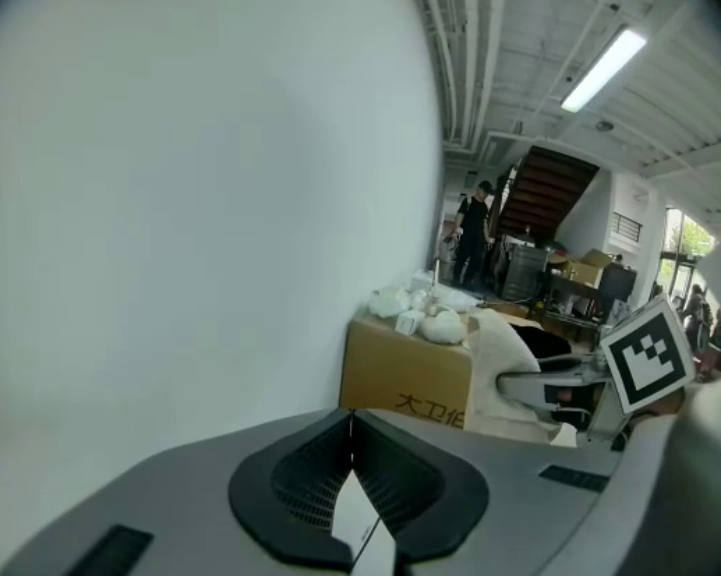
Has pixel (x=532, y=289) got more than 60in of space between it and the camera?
yes
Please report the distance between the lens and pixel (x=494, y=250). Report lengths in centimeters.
~348.3cm
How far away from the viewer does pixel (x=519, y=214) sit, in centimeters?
~362.2cm
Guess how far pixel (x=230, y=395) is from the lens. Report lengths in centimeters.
~29.5cm
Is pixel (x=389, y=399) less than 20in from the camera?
no
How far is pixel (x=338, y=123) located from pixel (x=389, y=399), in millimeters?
~834mm
